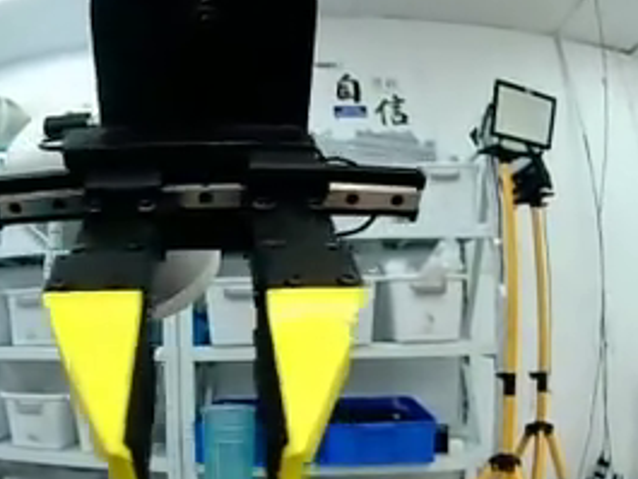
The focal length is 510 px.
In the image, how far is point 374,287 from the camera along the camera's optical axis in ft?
5.66

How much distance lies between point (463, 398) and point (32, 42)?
2.92 meters

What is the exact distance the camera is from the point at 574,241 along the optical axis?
2384 mm

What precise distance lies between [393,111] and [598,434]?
6.284ft

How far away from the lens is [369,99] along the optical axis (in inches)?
97.64

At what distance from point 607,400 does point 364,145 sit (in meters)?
1.78

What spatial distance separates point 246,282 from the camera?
169.1 cm

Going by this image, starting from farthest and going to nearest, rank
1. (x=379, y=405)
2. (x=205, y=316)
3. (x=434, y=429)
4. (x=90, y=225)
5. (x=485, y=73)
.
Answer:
1. (x=485, y=73)
2. (x=379, y=405)
3. (x=205, y=316)
4. (x=434, y=429)
5. (x=90, y=225)

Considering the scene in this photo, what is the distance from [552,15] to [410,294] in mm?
1921

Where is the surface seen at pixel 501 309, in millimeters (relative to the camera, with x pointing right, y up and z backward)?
(645, -220, -1691)

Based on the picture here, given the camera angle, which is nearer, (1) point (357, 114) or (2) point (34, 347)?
(2) point (34, 347)

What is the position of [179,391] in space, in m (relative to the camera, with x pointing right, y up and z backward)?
(-0.488, -0.529, -1.681)

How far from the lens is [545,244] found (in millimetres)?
1961

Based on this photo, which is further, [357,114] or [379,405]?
[357,114]

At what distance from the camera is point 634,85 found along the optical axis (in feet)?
8.62

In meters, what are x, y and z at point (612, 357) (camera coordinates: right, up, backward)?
(1.567, -0.530, -2.301)

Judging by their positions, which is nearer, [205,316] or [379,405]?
[205,316]

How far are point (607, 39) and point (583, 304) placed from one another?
163.1 cm

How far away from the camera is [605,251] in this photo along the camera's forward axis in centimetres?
240.1

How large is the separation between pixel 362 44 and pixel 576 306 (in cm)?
169.8

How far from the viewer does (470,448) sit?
1.75 metres

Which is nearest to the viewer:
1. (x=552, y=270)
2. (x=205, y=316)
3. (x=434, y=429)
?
(x=434, y=429)

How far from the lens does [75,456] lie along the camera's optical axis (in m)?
1.63
